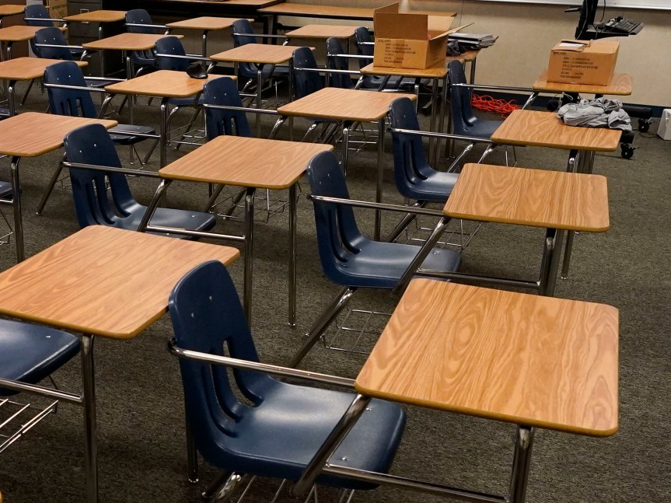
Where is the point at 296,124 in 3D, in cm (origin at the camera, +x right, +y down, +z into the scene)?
(-36, -102, 752)

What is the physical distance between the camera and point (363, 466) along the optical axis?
7.15 feet

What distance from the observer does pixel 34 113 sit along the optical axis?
4538mm

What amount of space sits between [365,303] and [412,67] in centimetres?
269

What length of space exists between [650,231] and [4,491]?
4.33 meters

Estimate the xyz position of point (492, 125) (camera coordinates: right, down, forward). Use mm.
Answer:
(945, -781, 6202)

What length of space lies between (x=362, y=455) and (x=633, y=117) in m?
7.40

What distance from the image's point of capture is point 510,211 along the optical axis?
330cm

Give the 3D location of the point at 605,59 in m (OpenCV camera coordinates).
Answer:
(1.46, -1.06, 5.67)

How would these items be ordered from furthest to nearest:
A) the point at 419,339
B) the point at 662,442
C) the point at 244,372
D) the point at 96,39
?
the point at 96,39
the point at 662,442
the point at 244,372
the point at 419,339

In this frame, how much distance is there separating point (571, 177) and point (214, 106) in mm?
1931

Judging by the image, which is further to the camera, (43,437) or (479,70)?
(479,70)

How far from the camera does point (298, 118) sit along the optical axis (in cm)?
514

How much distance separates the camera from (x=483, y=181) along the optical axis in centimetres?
369

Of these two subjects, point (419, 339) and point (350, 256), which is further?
point (350, 256)

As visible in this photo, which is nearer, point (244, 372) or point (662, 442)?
point (244, 372)

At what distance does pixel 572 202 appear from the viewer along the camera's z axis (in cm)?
346

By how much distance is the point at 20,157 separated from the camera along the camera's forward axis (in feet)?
12.1

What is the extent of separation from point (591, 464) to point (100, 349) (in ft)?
6.32

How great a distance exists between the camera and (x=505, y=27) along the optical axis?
9.36 m

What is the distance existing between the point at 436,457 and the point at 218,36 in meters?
7.65

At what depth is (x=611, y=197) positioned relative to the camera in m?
6.50

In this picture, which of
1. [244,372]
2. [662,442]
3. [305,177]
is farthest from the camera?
[305,177]
